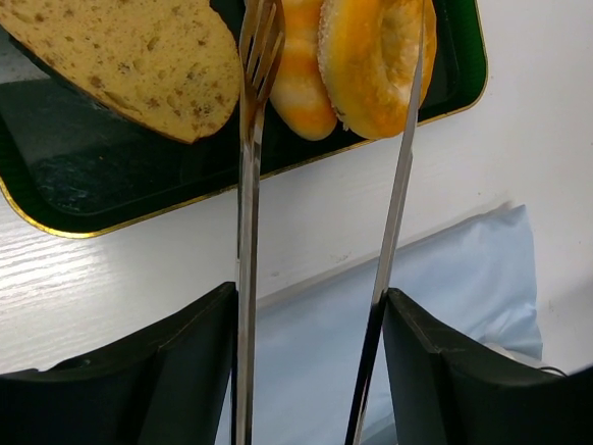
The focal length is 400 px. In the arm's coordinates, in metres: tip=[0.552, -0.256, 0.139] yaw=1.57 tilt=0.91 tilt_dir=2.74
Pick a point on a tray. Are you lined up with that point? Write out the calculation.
Tray: at (84, 174)
Spot straight below the gripper: (233, 264)
Offset right in the image ≈ -0.080 m
Offset up in the image ≈ 0.051 m
Image right, in the arm's axes = (cos(yaw), sin(yaw)) = (cos(1.57), sin(1.57)) = (0.001, 1.000)
Image up, in the arm's axes = (-sin(yaw), cos(yaw)) = (-1.000, 0.001)
Move = offset right × image right + offset up × image up = -0.080 × (0.001, 1.000) + 0.051 × (-1.000, 0.001) = (-0.051, -0.080) m
New position = tip + move = (0.552, -0.256) + (-0.051, -0.080) = (0.501, -0.336) m
Distance to move = √((-0.051)² + (-0.080)²) = 0.095 m
Lined up (within 0.02 m)? 0.095 ≥ 0.02, so no
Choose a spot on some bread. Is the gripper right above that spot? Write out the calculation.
Bread: at (158, 60)
Spot straight below the gripper: (233, 264)
Offset right in the image ≈ -0.045 m
Offset up in the image ≈ 0.105 m
Image right, in the arm's axes = (cos(yaw), sin(yaw)) = (cos(1.57), sin(1.57)) = (0.001, 1.000)
Image up, in the arm's axes = (-sin(yaw), cos(yaw)) = (-1.000, 0.001)
Move = offset right × image right + offset up × image up = -0.045 × (0.001, 1.000) + 0.105 × (-1.000, 0.001) = (-0.105, -0.045) m
New position = tip + move = (0.552, -0.256) + (-0.105, -0.045) = (0.447, -0.301) m
Distance to move = √((-0.105)² + (-0.045)²) = 0.114 m
Lined up (within 0.02 m)? 0.114 ≥ 0.02, so no
